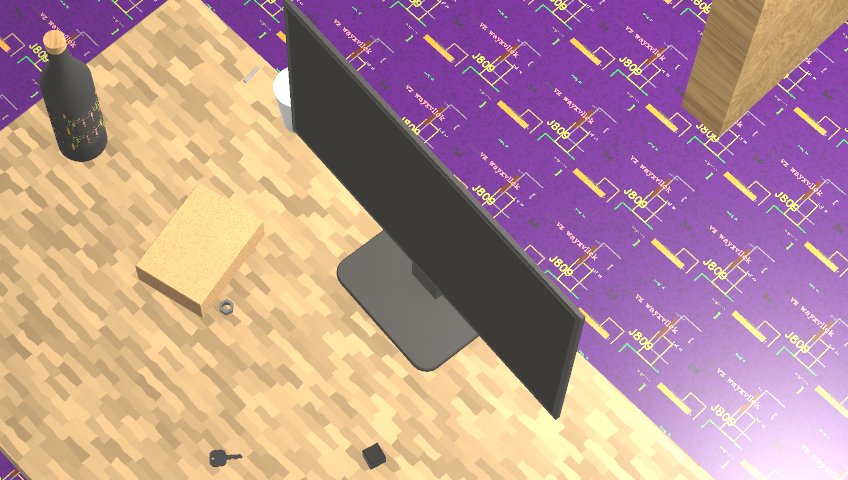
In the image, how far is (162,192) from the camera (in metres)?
2.983

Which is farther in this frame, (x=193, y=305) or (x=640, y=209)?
(x=640, y=209)

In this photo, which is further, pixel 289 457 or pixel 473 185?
pixel 473 185

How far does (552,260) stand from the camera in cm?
370.7

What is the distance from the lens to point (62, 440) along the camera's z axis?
2.814m

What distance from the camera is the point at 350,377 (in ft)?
9.401

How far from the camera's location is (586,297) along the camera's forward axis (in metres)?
3.677

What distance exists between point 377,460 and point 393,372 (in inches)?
5.76

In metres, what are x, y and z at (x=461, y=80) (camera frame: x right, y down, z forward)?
(0.074, -0.313, 3.865)

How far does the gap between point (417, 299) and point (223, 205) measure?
320mm

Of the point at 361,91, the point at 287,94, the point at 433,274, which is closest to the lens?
the point at 361,91

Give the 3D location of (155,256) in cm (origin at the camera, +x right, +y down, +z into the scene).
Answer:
(-39.3, 2.4, 288.3)

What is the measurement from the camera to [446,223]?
262.0 cm

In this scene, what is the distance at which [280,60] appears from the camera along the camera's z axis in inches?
152.51

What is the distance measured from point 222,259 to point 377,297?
0.234 m

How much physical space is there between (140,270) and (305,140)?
0.309m

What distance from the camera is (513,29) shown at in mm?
3917
